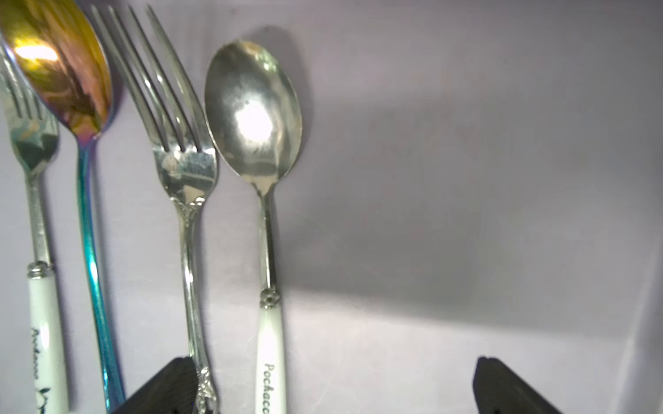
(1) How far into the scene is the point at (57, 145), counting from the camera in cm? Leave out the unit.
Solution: 13.1
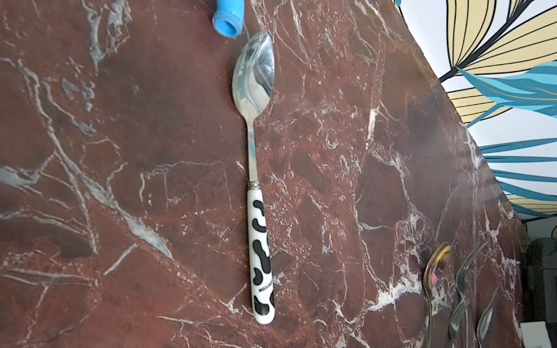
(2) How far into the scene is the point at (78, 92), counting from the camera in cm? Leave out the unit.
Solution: 15.5
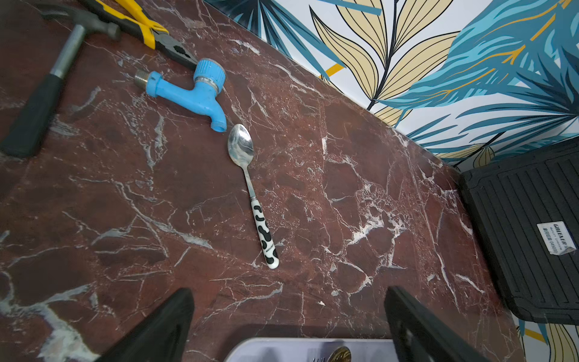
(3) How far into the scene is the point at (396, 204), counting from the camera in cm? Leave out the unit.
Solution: 43.8
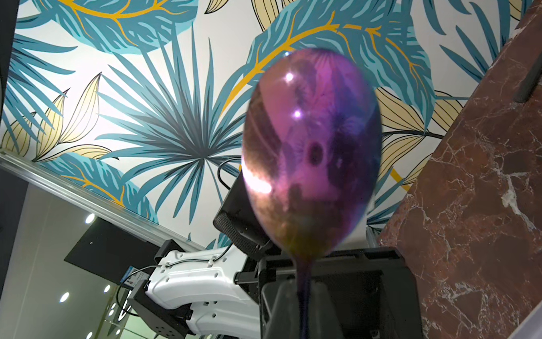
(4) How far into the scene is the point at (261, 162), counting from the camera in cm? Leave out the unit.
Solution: 7.8
